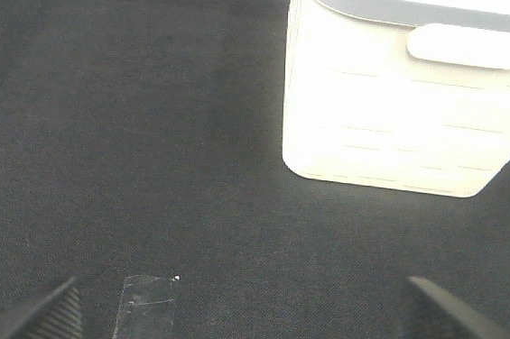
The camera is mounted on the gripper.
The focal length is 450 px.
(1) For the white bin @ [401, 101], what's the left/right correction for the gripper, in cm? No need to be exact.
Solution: Estimate: 14 centimetres right.
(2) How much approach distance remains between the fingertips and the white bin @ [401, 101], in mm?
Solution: 268 millimetres or so.
